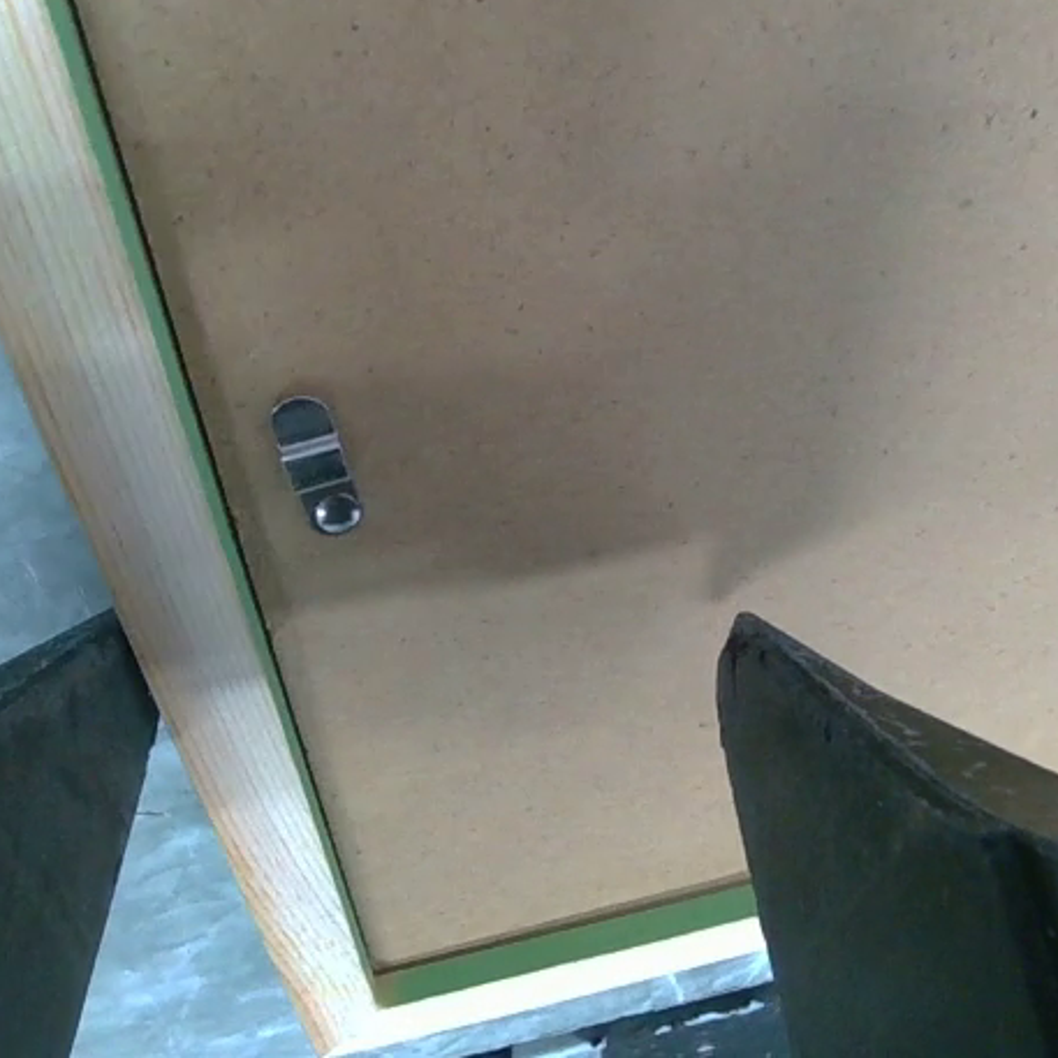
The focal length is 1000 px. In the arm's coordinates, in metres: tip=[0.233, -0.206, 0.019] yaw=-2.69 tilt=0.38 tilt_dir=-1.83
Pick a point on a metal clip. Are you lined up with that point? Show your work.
Metal clip: at (304, 427)
Where the gripper would land: (435, 604)
Gap right in the image: about -0.017 m
Gap up in the image: about 0.034 m
Image right, in the arm's axes = (cos(yaw), sin(yaw)) = (cos(-2.69), sin(-2.69)) = (-0.900, -0.436)
Image up, in the arm's axes = (-sin(yaw), cos(yaw)) = (0.436, -0.900)
Move = gap right * image right + gap up * image up = -0.017 * (-0.900, -0.436) + 0.034 * (0.436, -0.900) = (0.030, -0.023) m
New position = tip + move = (0.233, -0.206) + (0.030, -0.023) = (0.263, -0.229) m
Distance to move = sqrt(0.030^2 + (-0.023)^2) = 0.038 m
Lined up (within 0.02 m)? 0.038 >= 0.02, so no
